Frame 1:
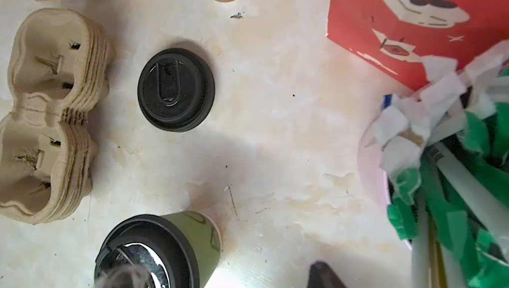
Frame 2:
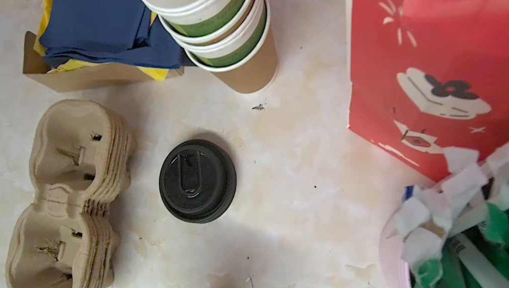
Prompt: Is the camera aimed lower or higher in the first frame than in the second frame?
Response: lower

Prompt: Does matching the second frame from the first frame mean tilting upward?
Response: yes

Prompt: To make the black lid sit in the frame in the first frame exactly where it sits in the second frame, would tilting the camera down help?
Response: no

